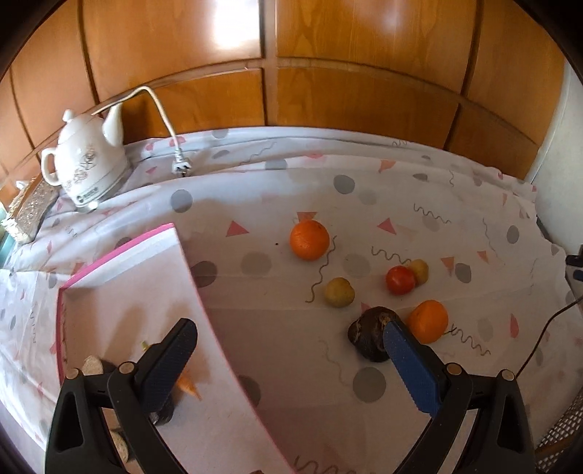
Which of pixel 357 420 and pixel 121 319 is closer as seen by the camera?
pixel 357 420

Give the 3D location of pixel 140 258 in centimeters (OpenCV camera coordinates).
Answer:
(-16.9, 0.5, 21.2)

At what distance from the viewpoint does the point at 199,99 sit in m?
0.32

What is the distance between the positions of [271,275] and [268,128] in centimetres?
28.3

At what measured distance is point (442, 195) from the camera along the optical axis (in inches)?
11.42

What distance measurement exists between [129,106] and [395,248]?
1.772 ft

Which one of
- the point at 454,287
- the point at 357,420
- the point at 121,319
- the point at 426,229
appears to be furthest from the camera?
the point at 426,229

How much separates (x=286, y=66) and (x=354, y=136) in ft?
0.59

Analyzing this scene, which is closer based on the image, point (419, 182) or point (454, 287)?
point (454, 287)

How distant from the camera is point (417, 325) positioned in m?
0.16

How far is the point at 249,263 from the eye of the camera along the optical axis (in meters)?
0.22

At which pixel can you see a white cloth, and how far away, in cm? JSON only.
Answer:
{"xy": [364, 190], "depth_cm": 29.6}

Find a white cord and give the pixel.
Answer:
[160, 109]

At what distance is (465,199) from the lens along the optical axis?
0.29m

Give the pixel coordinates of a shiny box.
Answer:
[32,208]

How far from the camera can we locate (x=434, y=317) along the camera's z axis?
15.6cm

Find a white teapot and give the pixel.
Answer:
[87, 160]

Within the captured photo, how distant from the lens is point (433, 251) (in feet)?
0.79

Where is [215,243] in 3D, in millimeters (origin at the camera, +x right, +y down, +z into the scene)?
(-81, -12, 236)

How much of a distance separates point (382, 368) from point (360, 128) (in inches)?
15.68

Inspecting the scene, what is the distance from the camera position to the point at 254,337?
0.18 meters
